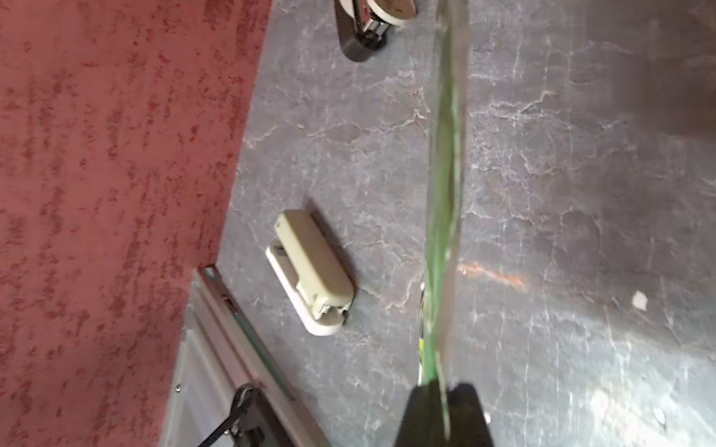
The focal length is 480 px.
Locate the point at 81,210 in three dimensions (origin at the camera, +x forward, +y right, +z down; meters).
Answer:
(0.590, -0.291, -0.020)

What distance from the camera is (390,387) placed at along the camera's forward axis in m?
0.354

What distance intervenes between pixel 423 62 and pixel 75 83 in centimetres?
39.3

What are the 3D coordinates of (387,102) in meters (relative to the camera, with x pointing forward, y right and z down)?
(0.358, 0.024, -0.086)

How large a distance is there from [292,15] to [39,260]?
0.362 meters

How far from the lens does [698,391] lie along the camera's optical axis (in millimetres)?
187

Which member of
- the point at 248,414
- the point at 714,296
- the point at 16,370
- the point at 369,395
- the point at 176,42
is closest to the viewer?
the point at 714,296

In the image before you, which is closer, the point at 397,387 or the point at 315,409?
the point at 397,387

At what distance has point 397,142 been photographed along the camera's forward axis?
1.139ft

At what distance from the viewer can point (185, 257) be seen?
2.209ft

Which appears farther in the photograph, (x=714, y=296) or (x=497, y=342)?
(x=497, y=342)

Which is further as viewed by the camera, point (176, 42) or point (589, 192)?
point (176, 42)

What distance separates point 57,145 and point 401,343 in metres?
0.422

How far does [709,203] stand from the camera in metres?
0.177

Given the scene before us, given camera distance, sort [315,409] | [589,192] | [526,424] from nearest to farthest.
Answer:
[589,192] < [526,424] < [315,409]

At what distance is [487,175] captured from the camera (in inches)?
10.87

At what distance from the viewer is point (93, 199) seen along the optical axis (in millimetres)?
590

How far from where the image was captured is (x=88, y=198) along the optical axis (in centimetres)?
58.8

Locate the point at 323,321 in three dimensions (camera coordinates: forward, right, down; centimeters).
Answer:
(38.7, -2.1, 6.5)

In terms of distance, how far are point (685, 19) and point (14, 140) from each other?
588 mm

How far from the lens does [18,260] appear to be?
22.81 inches

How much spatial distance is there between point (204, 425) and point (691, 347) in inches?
21.84

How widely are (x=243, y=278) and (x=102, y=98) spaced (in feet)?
0.758
